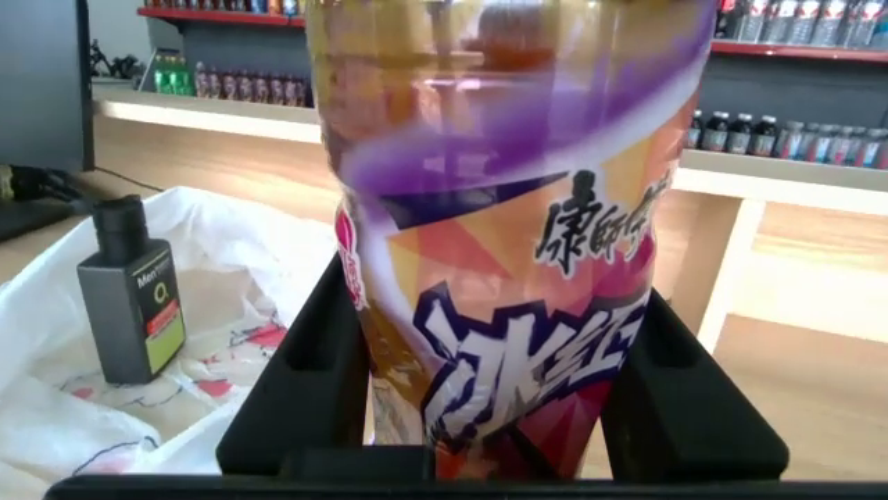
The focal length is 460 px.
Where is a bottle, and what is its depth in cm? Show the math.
Location: (128, 272)
Opposite edges: (110, 201), (152, 380)
Apparent span = √((152 - 110)² + (380 - 201)²) = 184 px
True span ≈ 13.8 cm
Distance = focal length × true span / apparent span = 460 × 13.8 / 184 = 34.5 cm
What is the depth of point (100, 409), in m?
0.31
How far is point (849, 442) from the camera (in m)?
0.33
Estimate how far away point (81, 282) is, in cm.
31.2
